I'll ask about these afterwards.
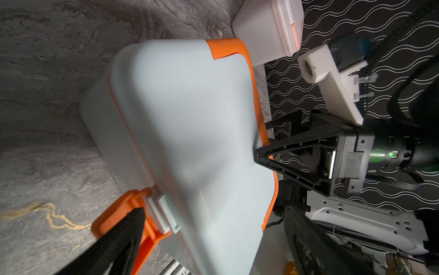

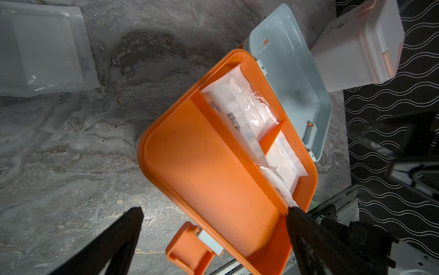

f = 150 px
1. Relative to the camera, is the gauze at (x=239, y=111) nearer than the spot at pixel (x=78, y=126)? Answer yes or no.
Yes.
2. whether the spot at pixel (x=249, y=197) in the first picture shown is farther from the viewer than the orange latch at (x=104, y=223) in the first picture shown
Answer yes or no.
Yes.
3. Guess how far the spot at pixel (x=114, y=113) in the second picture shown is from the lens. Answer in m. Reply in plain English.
Along the camera's viewing axis, the spot at pixel (x=114, y=113) in the second picture shown is 0.21 m out.
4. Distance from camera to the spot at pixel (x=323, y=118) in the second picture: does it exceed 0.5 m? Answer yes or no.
No.
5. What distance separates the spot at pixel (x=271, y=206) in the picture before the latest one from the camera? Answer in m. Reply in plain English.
The spot at pixel (x=271, y=206) in the picture before the latest one lies at roughly 0.21 m from the camera.
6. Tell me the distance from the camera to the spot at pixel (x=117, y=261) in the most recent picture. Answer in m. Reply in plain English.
The spot at pixel (x=117, y=261) in the most recent picture appears at a camera distance of 0.08 m.
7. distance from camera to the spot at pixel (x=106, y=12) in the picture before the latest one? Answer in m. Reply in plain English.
The range from the camera to the spot at pixel (x=106, y=12) in the picture before the latest one is 0.21 m.
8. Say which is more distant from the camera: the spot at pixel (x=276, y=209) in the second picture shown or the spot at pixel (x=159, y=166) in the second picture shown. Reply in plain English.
Comparing the spot at pixel (x=159, y=166) in the second picture shown and the spot at pixel (x=276, y=209) in the second picture shown, the more distant object is the spot at pixel (x=276, y=209) in the second picture shown.
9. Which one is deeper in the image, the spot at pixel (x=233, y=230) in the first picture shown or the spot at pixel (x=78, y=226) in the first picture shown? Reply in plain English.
Checking the spot at pixel (x=78, y=226) in the first picture shown against the spot at pixel (x=233, y=230) in the first picture shown, the farther from the camera turns out to be the spot at pixel (x=78, y=226) in the first picture shown.
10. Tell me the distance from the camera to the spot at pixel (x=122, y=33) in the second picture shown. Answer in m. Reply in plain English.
The spot at pixel (x=122, y=33) in the second picture shown is at a depth of 0.22 m.
